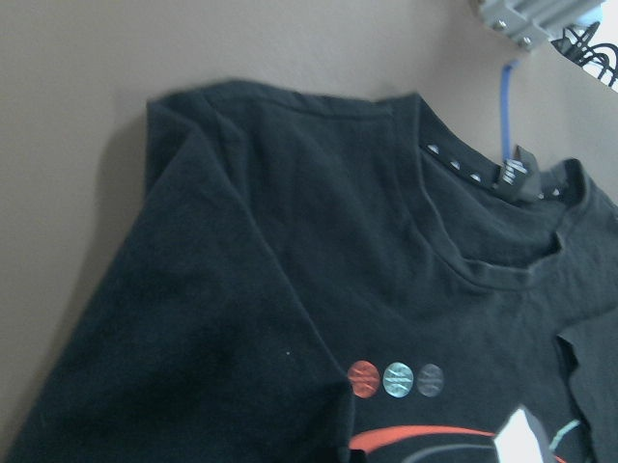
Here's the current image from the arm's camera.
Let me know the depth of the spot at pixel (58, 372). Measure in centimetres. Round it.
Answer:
16 cm from the camera.
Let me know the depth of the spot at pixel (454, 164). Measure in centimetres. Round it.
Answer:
30 cm from the camera.
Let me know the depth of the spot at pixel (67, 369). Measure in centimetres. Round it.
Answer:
16 cm from the camera.
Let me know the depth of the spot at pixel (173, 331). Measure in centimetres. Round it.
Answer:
18 cm from the camera.
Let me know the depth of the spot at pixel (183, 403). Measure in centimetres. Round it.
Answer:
17 cm from the camera.
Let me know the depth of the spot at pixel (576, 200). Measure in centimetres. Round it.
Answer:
36 cm from the camera.
